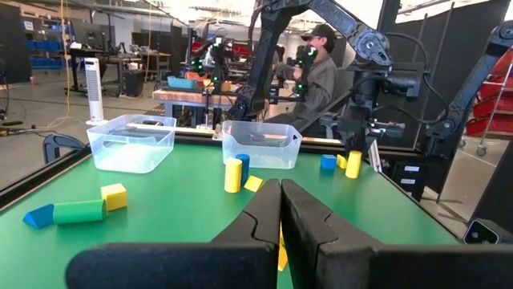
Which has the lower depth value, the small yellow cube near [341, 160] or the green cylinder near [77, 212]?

green cylinder

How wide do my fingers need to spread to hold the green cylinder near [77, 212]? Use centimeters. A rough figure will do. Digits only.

3

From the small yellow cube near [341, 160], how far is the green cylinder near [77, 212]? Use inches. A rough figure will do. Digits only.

23

